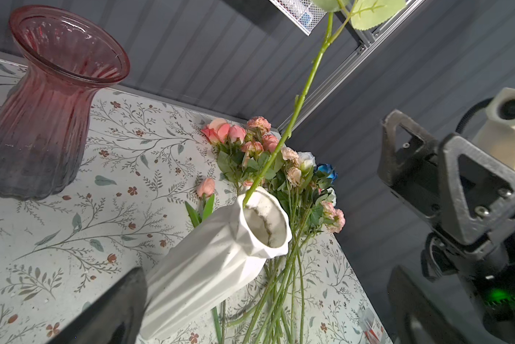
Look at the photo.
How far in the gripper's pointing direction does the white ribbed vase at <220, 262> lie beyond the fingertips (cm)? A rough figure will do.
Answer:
approx. 10 centimeters
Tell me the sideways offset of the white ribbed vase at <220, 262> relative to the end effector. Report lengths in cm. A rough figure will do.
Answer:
left by 4 centimeters
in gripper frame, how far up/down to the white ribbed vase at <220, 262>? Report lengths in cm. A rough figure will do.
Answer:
down by 12 centimeters
